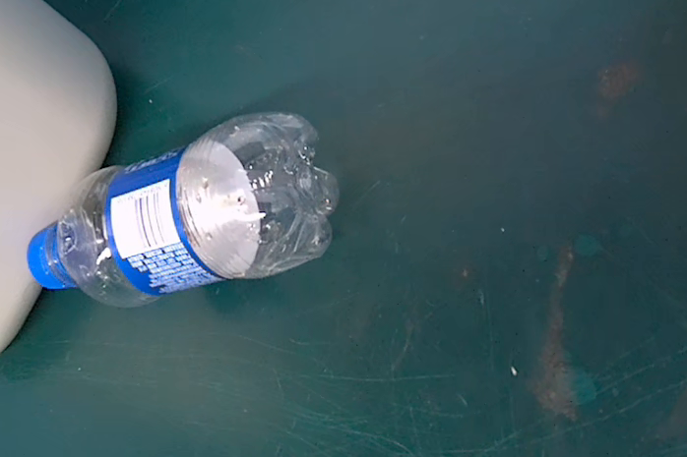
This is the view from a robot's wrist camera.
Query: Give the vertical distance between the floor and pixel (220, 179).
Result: roughly 5.6 centimeters
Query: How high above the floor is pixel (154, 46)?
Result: roughly 0.0 centimeters
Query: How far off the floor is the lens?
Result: roughly 24.2 centimeters
